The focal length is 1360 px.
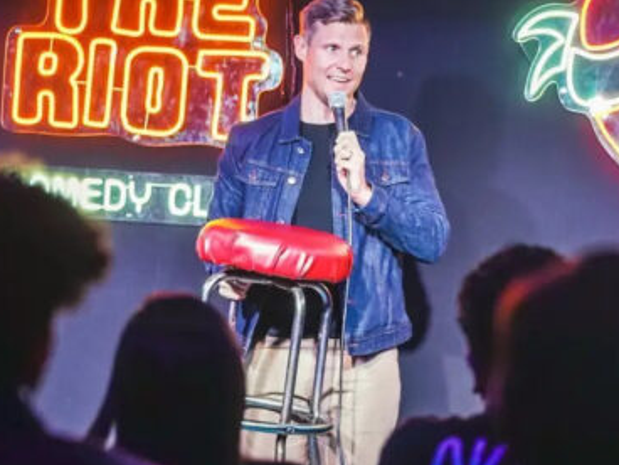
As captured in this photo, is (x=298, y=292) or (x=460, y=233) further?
(x=460, y=233)

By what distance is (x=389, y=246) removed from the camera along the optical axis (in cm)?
498

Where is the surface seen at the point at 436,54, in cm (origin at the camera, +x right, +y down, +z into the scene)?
(53, -74, 571)

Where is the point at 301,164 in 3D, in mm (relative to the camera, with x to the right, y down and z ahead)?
(-27, -250, 5022)

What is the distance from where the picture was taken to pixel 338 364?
488 centimetres

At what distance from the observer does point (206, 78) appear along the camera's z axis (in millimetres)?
5773

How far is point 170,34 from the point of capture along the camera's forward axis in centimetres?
579

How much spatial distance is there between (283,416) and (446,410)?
1401 mm

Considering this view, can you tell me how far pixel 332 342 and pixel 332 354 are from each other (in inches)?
1.7

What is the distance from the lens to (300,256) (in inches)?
172

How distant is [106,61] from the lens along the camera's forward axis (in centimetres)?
582

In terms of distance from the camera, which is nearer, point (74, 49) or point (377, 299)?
point (377, 299)

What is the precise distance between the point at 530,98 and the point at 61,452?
14.5ft

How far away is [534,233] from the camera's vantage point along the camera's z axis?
5.66m

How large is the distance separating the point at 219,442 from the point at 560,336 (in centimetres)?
114

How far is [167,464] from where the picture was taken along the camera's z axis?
234cm

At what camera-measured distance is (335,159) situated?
4.52 metres

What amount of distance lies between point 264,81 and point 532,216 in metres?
1.25

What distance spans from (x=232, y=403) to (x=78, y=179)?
3.64 m

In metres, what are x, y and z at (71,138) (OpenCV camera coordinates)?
(-1.02, -0.40, 5.93)
